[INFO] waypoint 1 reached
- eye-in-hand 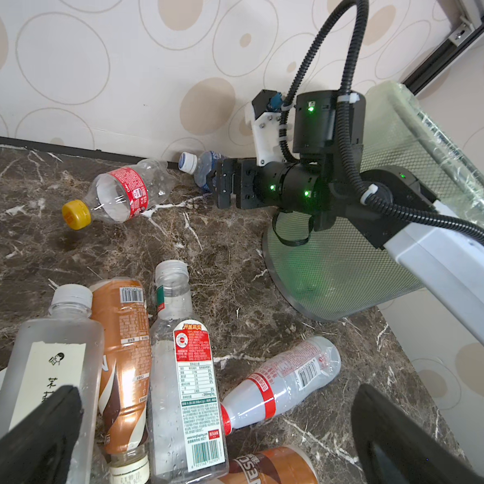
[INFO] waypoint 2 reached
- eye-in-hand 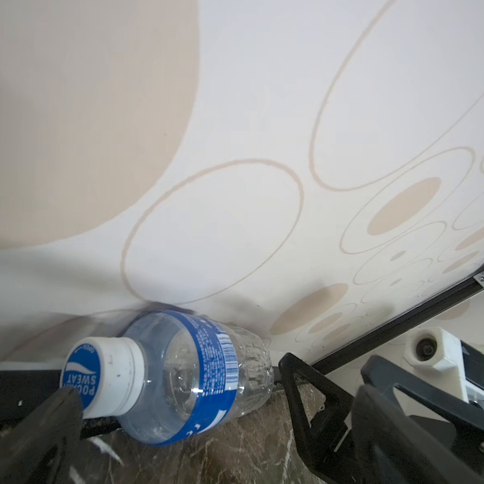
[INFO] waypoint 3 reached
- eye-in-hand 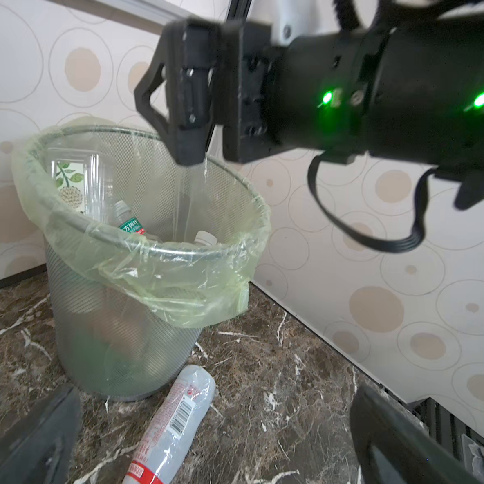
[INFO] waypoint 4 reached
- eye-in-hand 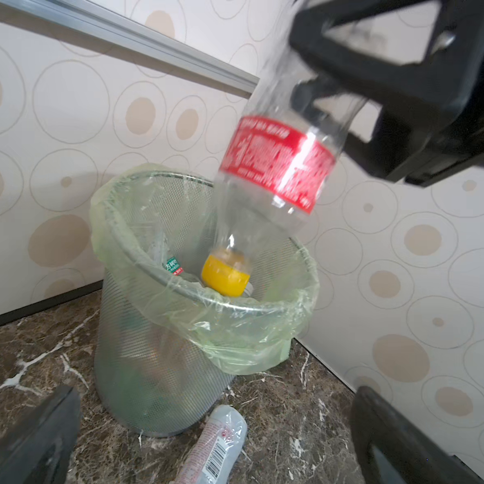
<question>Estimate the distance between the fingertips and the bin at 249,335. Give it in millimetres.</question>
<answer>~155mm</answer>
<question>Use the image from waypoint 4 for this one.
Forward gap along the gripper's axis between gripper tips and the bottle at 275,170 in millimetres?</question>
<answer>~78mm</answer>
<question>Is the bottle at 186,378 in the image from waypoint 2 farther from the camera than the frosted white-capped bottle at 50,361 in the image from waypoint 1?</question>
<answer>no</answer>
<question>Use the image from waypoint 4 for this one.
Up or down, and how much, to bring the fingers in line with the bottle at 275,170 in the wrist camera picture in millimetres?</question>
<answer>57mm up</answer>
